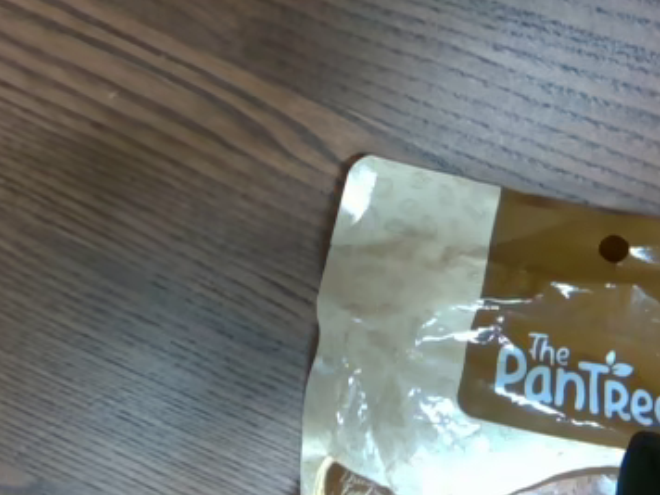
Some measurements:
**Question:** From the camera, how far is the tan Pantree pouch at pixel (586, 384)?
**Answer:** roughly 0.17 meters

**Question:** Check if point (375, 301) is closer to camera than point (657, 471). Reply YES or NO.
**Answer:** NO

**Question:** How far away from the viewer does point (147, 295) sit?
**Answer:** roughly 0.19 meters

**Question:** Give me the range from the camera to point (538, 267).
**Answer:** roughly 0.17 meters

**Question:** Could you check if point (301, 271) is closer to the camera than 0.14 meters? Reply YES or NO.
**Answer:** NO

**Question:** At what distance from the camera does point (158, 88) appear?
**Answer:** roughly 0.18 meters

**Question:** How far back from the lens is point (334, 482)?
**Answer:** roughly 0.20 meters

